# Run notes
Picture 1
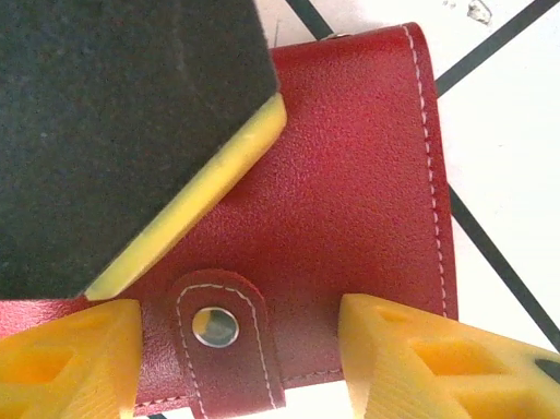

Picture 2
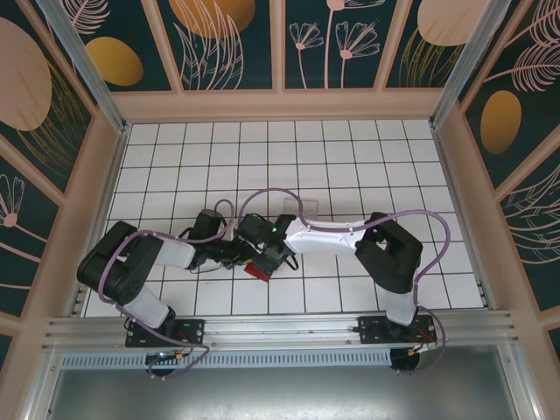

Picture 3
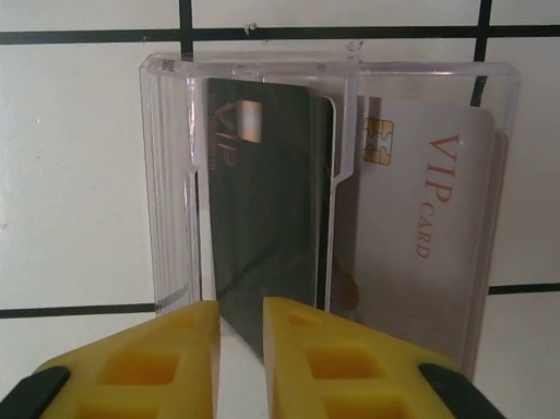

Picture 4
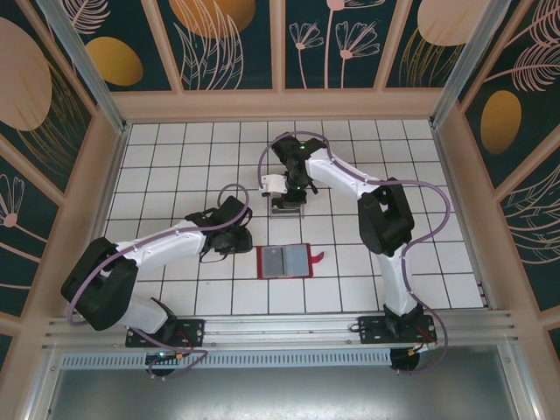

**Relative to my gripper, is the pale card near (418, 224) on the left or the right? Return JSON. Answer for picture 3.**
{"answer": "right"}

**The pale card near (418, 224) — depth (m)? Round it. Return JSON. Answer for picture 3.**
{"answer_m": 0.10}

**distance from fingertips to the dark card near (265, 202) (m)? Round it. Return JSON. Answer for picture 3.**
{"answer_m": 0.03}

